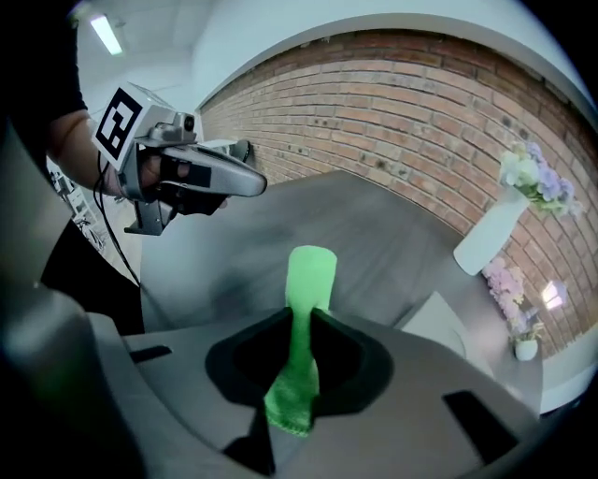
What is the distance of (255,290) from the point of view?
0.626 ft

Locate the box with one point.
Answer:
[438, 323]

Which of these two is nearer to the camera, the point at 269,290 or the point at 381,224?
the point at 269,290

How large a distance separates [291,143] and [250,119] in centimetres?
64.3

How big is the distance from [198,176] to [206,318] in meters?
0.173

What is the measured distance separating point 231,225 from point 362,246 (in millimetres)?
278

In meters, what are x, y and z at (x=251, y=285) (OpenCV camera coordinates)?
(-0.073, 0.067, 0.195)

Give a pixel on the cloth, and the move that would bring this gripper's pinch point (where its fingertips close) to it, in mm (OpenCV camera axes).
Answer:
[306,300], offset (11, -2, 6)

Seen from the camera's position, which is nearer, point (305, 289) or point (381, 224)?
point (305, 289)

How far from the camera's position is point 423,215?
406 mm

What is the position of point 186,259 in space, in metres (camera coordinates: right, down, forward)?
(-0.209, 0.036, 0.213)

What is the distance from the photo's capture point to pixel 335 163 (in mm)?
666

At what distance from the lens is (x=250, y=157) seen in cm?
129.1

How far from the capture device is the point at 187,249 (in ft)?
0.754

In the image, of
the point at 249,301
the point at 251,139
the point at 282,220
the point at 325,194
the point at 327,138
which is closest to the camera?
the point at 249,301

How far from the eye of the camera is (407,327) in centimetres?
15.7

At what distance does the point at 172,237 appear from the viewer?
24.7cm

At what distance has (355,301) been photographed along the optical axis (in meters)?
0.188

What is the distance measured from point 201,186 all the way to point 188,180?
0.051 feet
